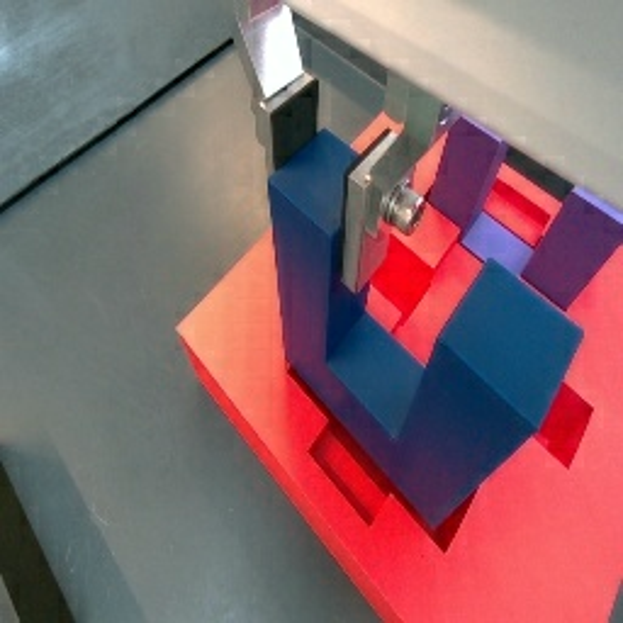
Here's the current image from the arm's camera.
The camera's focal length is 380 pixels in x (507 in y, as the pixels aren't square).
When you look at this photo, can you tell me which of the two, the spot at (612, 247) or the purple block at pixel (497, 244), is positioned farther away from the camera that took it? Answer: It's the purple block at pixel (497, 244).
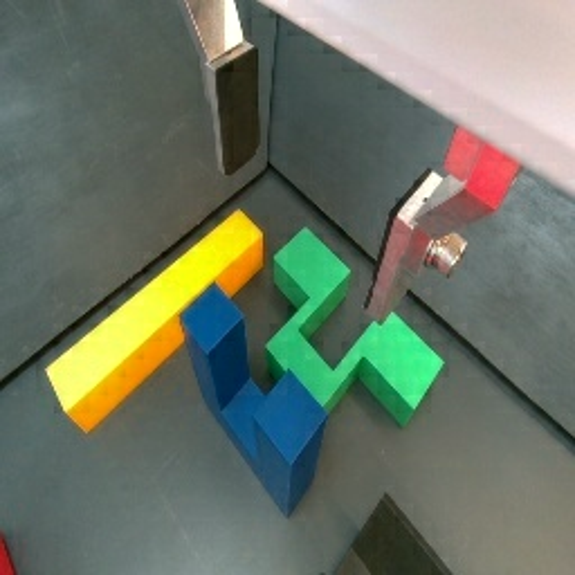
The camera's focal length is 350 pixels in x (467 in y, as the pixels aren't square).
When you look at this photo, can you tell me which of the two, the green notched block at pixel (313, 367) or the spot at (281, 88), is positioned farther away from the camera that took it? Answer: It's the spot at (281, 88).
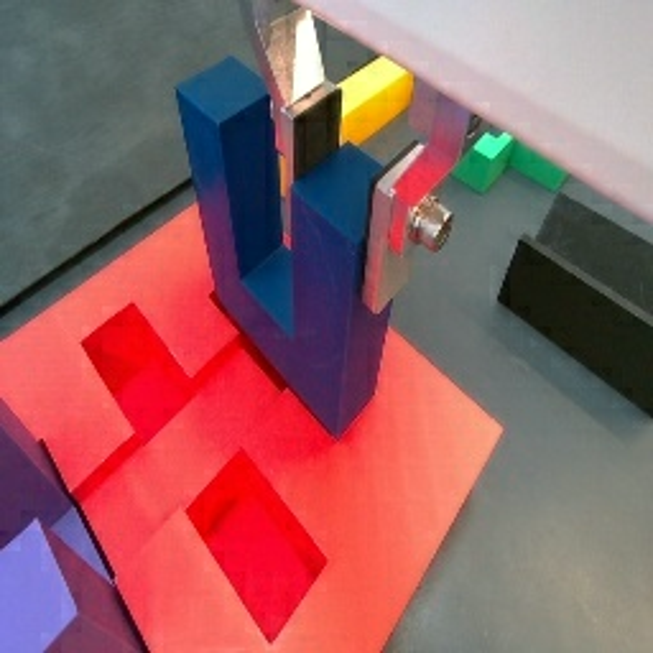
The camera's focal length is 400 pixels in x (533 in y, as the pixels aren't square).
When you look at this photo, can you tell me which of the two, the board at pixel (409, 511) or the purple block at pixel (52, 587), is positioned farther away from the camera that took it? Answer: It's the board.
